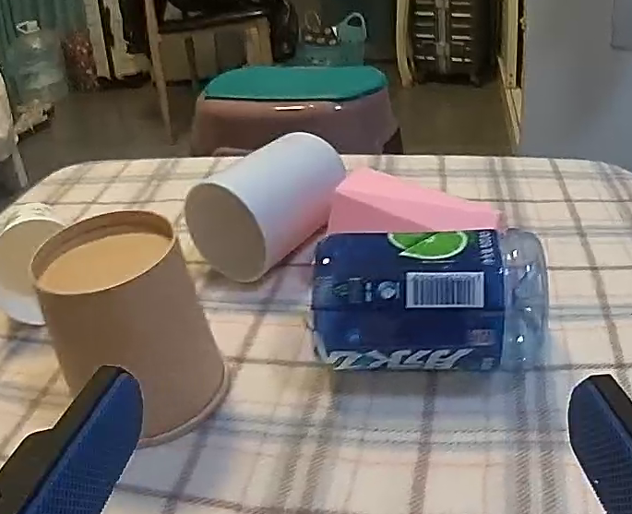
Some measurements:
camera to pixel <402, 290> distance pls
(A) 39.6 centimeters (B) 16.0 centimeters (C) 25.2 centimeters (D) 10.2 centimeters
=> (C) 25.2 centimeters
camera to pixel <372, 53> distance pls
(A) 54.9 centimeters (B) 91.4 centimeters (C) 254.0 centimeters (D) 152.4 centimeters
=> (C) 254.0 centimeters
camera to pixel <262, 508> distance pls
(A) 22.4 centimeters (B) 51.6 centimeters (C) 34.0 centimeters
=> (A) 22.4 centimeters
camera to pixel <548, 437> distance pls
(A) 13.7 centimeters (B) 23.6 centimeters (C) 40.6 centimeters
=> (B) 23.6 centimeters
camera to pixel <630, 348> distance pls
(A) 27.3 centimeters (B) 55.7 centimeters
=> (A) 27.3 centimeters
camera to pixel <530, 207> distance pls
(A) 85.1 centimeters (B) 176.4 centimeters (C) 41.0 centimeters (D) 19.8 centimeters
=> (C) 41.0 centimeters
